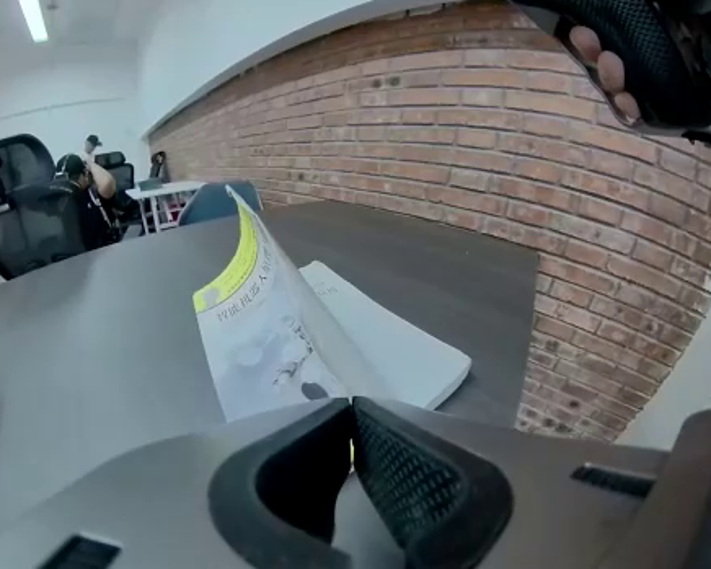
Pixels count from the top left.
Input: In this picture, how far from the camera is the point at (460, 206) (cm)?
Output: Roughly 72.3 cm from the viewpoint.
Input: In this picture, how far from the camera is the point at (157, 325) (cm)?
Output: Roughly 25.2 cm from the viewpoint.
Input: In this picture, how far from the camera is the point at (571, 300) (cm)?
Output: Roughly 59.6 cm from the viewpoint.
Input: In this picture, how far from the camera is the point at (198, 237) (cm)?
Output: Roughly 53.6 cm from the viewpoint.
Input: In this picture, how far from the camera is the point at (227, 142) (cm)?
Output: Roughly 143.9 cm from the viewpoint.
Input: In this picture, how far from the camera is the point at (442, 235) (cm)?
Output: Roughly 65.4 cm from the viewpoint.
